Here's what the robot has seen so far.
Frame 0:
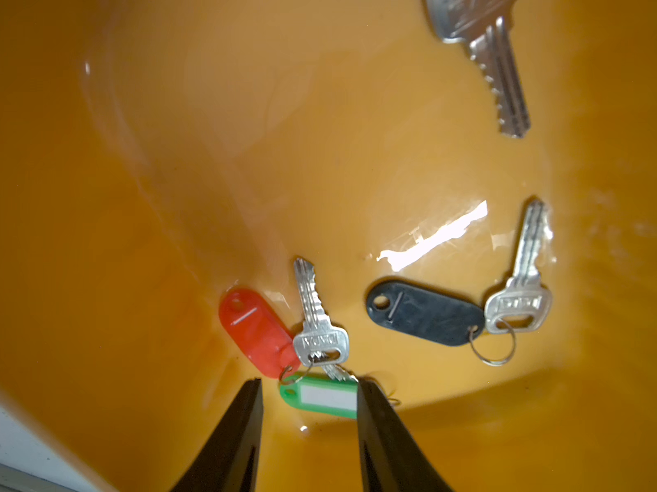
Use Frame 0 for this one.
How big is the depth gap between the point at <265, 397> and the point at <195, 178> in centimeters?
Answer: 4.8 cm
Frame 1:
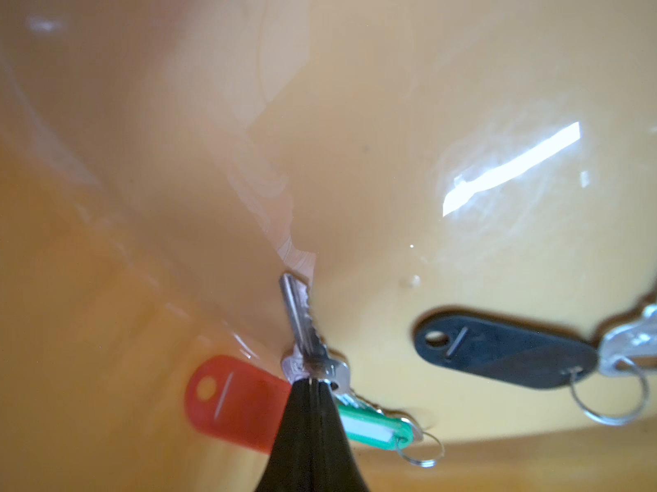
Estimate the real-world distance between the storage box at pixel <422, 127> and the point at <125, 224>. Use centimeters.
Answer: 7.8 cm
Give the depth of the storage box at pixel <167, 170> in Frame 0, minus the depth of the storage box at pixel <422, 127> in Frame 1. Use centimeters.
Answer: 4.1 cm
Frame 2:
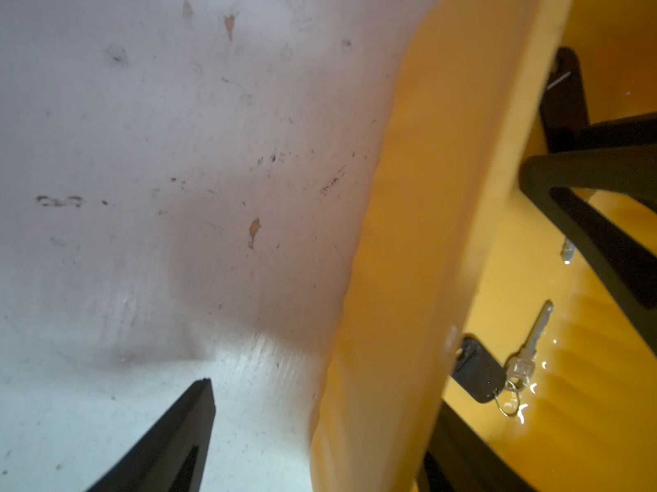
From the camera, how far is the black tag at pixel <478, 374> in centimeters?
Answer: 15.4 cm
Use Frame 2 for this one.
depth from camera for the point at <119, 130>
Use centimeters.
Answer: 7.9 cm
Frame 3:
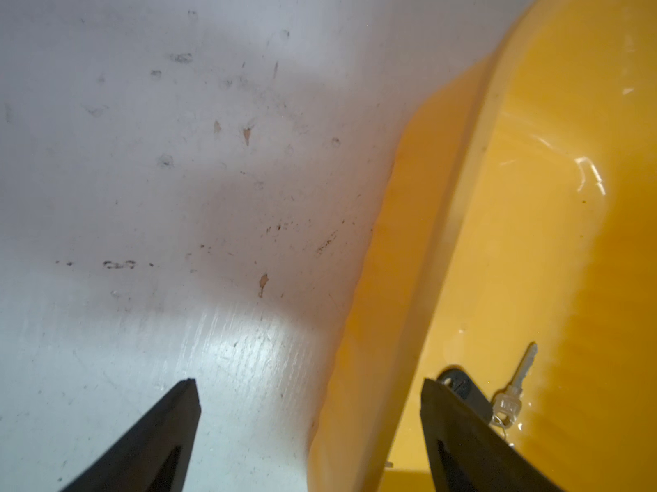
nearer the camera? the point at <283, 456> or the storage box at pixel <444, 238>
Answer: The storage box at pixel <444, 238>
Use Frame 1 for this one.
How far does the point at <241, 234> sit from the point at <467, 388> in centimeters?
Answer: 9.0 cm
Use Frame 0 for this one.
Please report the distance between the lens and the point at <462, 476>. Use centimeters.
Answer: 14.5 cm
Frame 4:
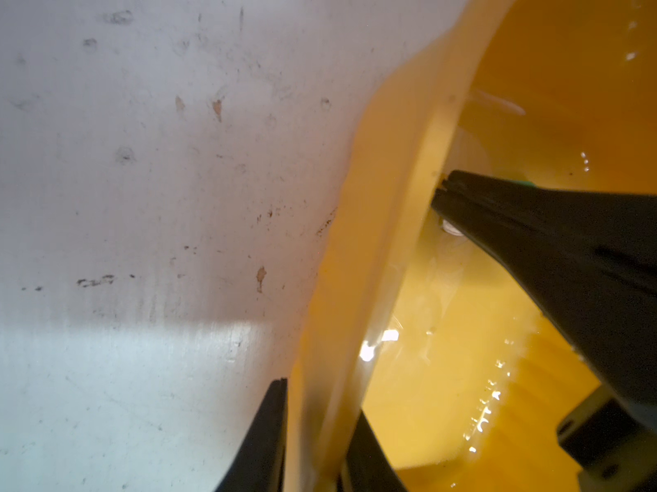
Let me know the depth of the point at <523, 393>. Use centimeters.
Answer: 16.9 cm
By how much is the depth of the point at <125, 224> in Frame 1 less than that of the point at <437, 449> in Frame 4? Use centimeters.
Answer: 9.9 cm
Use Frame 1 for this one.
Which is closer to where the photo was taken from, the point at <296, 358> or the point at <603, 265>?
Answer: The point at <603, 265>
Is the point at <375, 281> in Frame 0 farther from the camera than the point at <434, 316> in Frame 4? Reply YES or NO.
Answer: NO
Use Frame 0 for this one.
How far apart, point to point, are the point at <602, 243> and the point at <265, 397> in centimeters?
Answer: 15.2 cm
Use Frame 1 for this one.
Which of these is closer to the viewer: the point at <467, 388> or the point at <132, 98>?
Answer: The point at <132, 98>
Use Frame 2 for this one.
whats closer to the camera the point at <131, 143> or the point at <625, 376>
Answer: The point at <131, 143>
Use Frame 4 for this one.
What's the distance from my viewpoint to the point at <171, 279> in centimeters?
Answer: 10.2 cm
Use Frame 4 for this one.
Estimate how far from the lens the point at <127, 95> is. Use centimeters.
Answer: 8.3 cm
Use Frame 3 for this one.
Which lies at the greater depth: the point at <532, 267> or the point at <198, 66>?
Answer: The point at <532, 267>
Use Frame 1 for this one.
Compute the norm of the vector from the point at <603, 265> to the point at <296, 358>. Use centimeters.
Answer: 8.6 cm
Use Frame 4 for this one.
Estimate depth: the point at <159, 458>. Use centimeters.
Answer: 12.1 cm
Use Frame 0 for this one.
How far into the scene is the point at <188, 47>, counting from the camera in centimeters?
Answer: 8.0 cm
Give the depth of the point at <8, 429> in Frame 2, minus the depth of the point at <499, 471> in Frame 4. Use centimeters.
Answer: -8.3 cm
